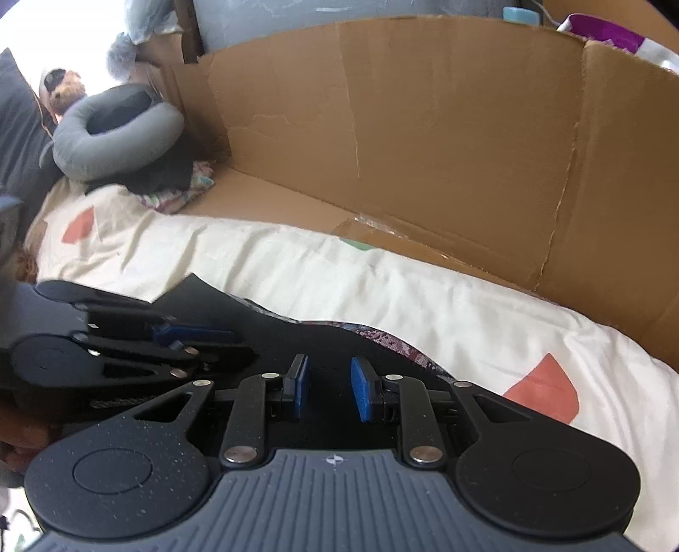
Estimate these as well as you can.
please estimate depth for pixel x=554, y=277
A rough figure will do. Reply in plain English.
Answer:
Roughly 0.22 m from the viewpoint.
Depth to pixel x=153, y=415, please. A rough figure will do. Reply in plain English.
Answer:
Looks like 0.07 m.
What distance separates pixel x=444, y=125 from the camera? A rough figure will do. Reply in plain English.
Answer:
That's 0.21 m.
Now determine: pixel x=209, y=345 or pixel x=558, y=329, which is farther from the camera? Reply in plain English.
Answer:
The farther one is pixel x=558, y=329.
